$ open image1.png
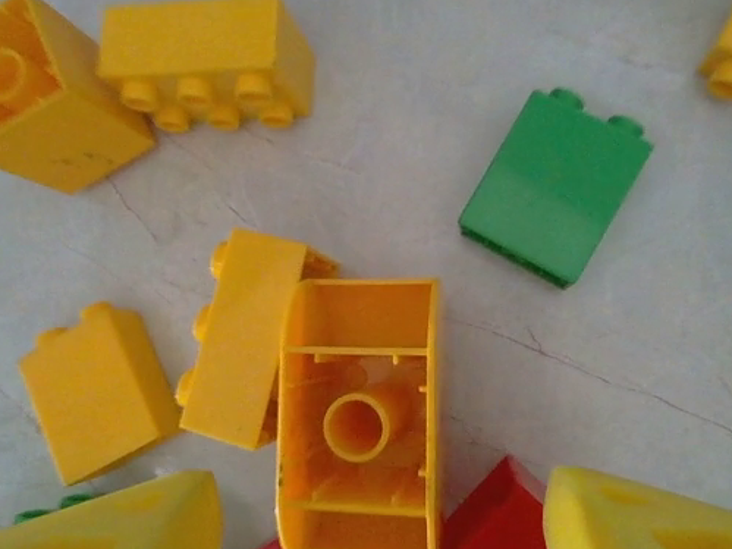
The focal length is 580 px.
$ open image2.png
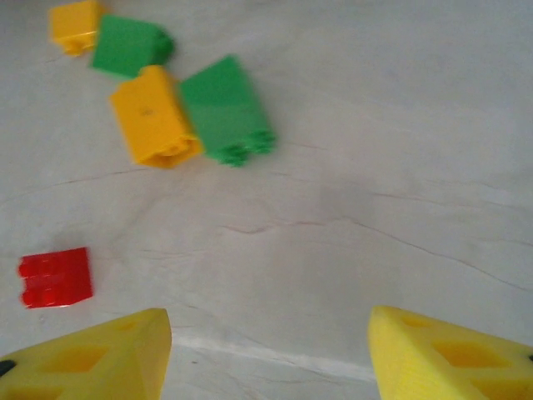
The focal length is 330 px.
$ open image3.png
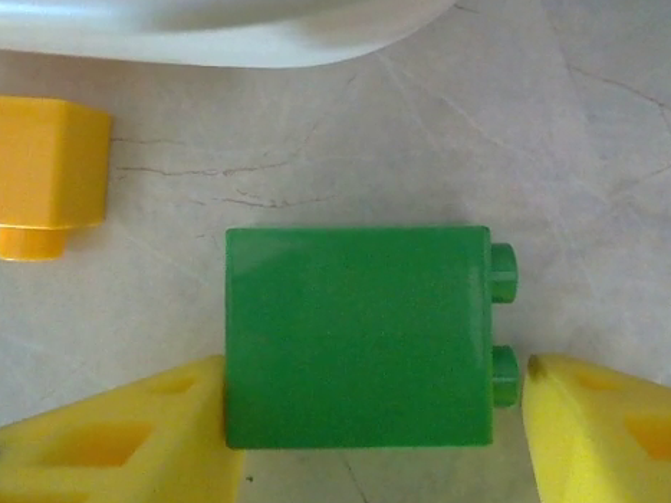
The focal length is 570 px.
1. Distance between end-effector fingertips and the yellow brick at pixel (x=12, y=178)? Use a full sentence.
From the fingertips, the distance to the yellow brick at pixel (x=12, y=178) comes to 6.5 centimetres.
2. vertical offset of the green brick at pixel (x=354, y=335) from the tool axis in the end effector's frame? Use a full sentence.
In the tool frame, the green brick at pixel (x=354, y=335)'s up/down displacement from the approach line is 1.7 centimetres up.
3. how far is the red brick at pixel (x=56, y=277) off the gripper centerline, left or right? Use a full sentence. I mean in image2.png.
The left/right gap between the gripper fingers and the red brick at pixel (x=56, y=277) measures 12.0 centimetres left.
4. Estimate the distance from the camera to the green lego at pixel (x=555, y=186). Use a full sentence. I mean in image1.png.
As far as I can tell, the green lego at pixel (x=555, y=186) is 13.7 centimetres from the camera.
